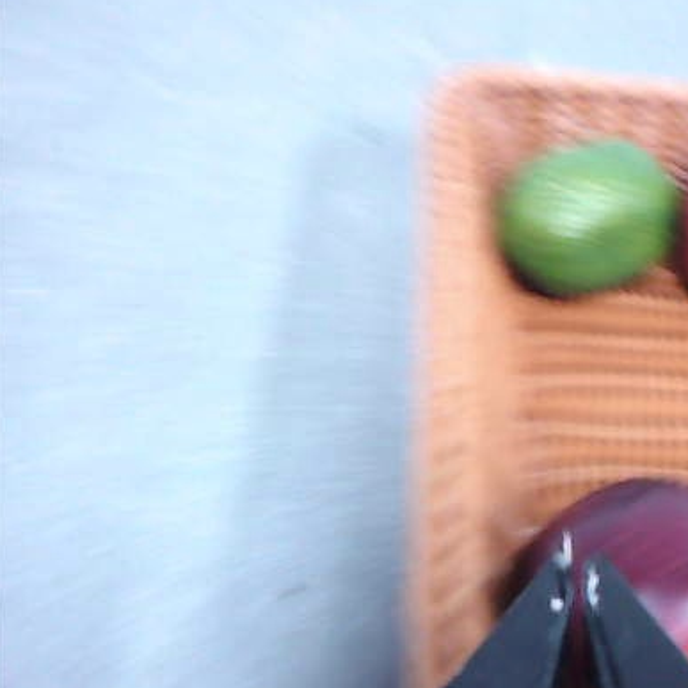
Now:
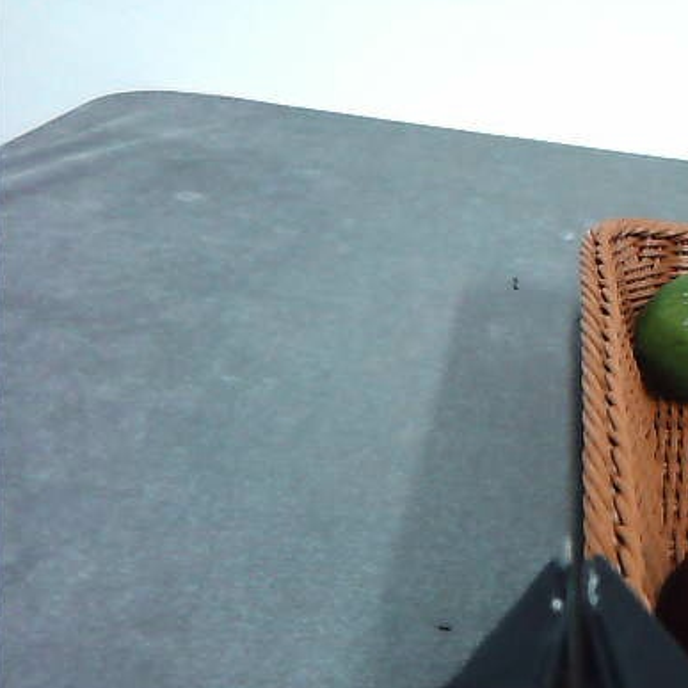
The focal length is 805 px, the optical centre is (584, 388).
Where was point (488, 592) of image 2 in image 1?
[338, 546]
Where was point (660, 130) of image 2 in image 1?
out of view
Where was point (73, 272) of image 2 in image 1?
out of view
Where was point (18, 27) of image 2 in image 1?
out of view
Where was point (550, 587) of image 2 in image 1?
on the gripper
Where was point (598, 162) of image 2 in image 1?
out of view
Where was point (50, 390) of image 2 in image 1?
out of view
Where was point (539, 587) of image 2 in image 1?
on the gripper
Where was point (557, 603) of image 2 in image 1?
on the gripper
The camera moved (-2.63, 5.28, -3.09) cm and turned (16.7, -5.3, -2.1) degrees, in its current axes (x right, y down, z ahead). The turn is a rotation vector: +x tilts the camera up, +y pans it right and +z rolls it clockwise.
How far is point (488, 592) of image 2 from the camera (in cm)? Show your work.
Match in image 1: (338, 546)
Lens distortion: small
Corrected for the turn = (338, 546) rotated by (-16.7, 5.3, 2.1) degrees = (386, 796)
Shift in y = 796 - 592 = 204 px
Pixels from centre = 796 - 388 = 408 px
Depth = (focal length · move down - pixels from centre · move ahead) / shift = (805 · 5.28 - 408 · (-3.09)) / 204 = (4250.4 - (-1260.72)) / 204 = 5511.12 / 204 = 27.0 cm
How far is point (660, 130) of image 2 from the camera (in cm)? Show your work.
Match in image 1: out of view, so can't triangulate
Depth by eye ≈ 70.3 cm
